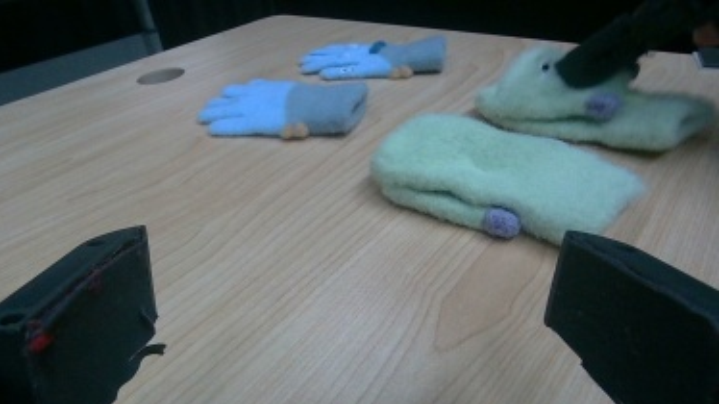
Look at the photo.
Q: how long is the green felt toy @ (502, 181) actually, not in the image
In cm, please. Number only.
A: 10.7
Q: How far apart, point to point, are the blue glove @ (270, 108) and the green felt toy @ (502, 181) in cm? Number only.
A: 17.9
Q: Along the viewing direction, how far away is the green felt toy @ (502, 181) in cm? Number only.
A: 18.9
